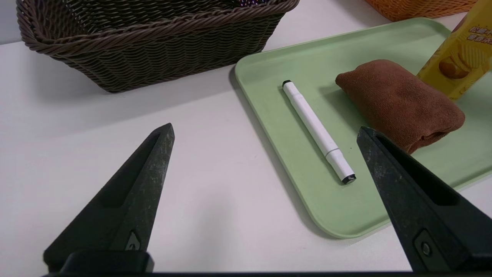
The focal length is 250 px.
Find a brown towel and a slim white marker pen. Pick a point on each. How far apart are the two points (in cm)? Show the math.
Brown towel: at (407, 110), depth ≈ 26.0 cm
Slim white marker pen: at (332, 153), depth ≈ 26.6 cm
Gap in the image plane ≈ 9.1 cm
Depth gap = 26.6 − 26.0 = 0.6 cm
Distance = √(gap in the image plane² + depth gap²) = √(9.1² + 0.6²) = 9.1 cm
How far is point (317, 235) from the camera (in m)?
0.235
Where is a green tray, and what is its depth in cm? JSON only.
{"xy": [346, 209], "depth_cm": 24.7}
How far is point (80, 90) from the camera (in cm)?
32.6
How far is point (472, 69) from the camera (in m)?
0.289
